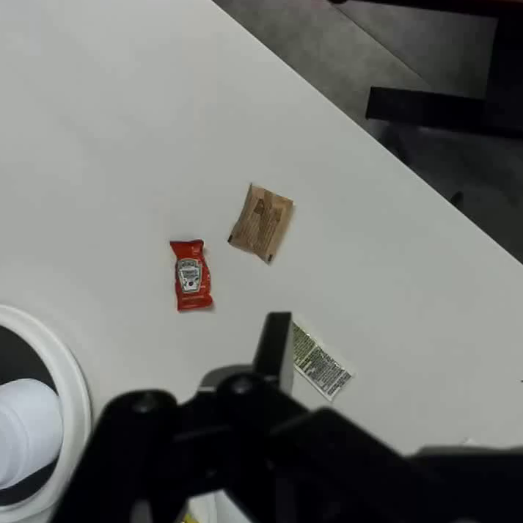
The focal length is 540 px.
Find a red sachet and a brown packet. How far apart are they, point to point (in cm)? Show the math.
Red sachet: at (192, 274), depth ≈ 53.5 cm
Brown packet: at (257, 232), depth ≈ 51.6 cm
Offset in the image plane ≈ 7.9 cm
Depth offset = 53.5 − 51.6 = 1.9 cm
Total distance = √(offset in the image plane² + depth offset²) = √(7.9² + 1.9²) = 8.1 cm
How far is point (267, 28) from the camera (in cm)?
133.7
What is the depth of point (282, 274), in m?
0.515
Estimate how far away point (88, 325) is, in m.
0.565
